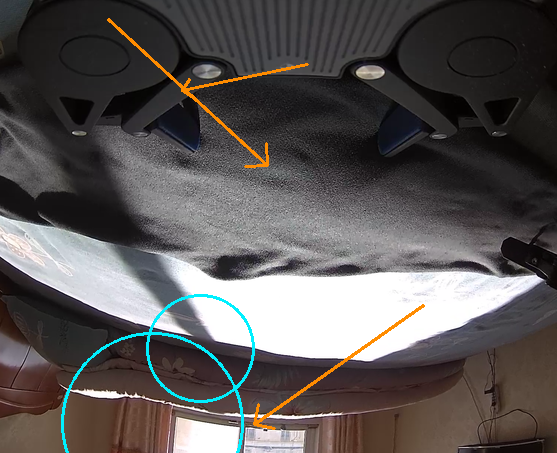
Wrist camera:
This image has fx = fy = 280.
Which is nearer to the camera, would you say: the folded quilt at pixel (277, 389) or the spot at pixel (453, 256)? spot at pixel (453, 256)
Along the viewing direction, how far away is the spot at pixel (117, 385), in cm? 73.4
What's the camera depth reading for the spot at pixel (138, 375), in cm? 78.6
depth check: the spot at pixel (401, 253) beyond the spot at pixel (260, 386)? no
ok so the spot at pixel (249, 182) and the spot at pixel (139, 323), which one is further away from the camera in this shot spot at pixel (139, 323)
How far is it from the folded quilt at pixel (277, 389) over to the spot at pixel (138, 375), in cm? 50.6
